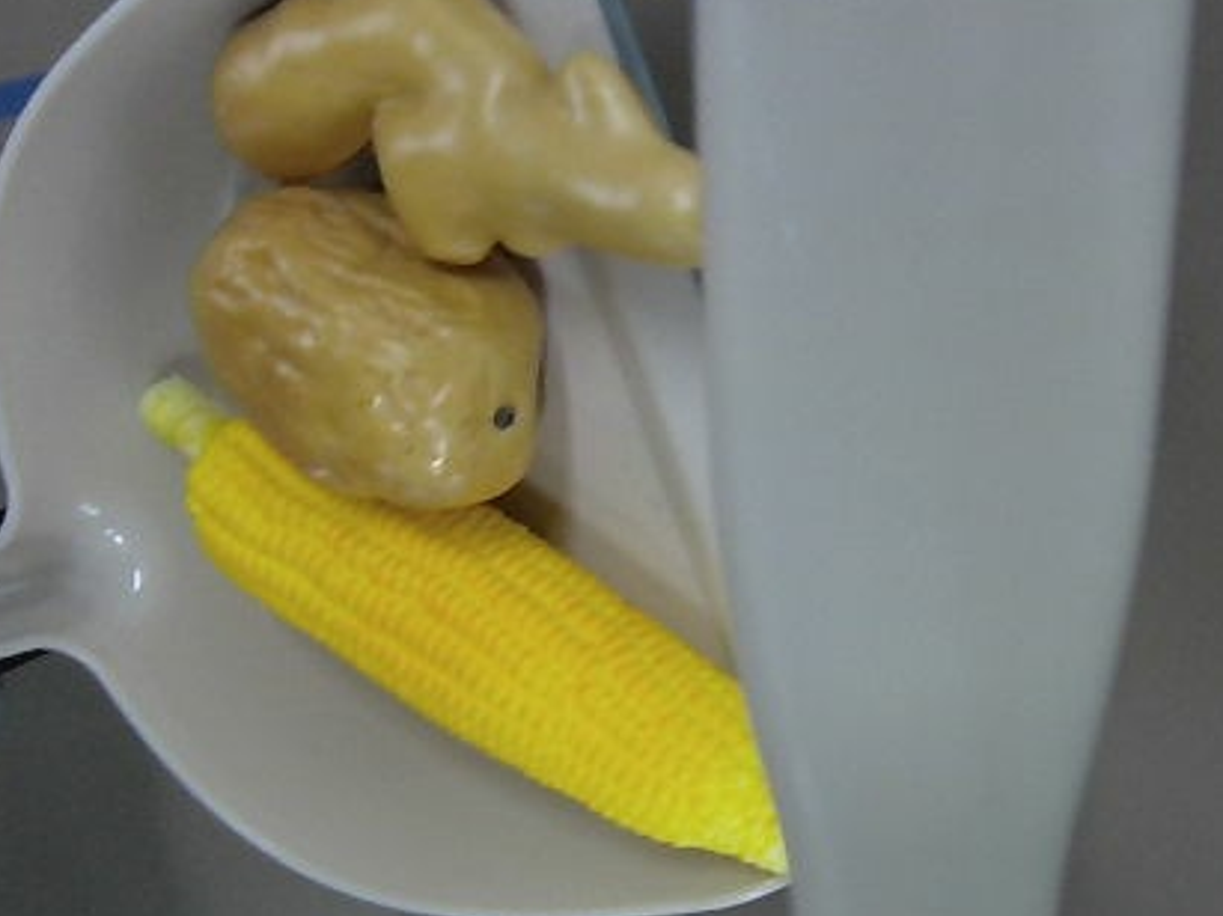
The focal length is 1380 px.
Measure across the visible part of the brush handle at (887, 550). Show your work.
Actual size ≈ 3.2 cm
Endpoints: (727, 550), (1135, 550)
Apparent size = 1135 - 727 = 408 px
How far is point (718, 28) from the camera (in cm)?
9.5
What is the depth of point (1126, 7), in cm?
9.5
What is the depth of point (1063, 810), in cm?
11.2
